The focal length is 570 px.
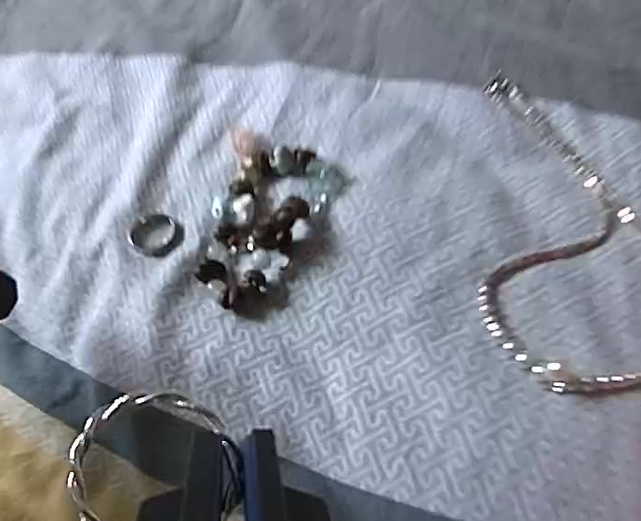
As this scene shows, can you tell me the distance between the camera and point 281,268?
0.214 metres

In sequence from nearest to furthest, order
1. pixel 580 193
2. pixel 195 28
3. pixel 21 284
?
pixel 580 193, pixel 21 284, pixel 195 28

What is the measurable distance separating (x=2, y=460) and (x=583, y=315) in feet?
0.734

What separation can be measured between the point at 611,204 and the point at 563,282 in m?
0.045

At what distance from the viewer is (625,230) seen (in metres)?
0.200

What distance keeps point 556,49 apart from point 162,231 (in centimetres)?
21.5

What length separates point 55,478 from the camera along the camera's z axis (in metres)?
0.183

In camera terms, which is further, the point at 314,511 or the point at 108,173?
the point at 108,173

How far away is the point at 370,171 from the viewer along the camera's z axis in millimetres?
234

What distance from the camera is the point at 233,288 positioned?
0.693ft

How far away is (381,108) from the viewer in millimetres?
257

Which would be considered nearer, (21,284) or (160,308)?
(160,308)

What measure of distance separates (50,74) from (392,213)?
0.257 meters

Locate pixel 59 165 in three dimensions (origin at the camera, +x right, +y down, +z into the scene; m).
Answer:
(-0.137, -0.053, 0.278)

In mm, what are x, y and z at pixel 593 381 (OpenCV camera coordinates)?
(91, 38, 170)

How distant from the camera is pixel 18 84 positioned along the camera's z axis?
0.338 metres

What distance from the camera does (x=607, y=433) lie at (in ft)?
0.523

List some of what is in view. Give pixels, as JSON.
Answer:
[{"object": "twisted silver hoop", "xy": [102, 462]}]
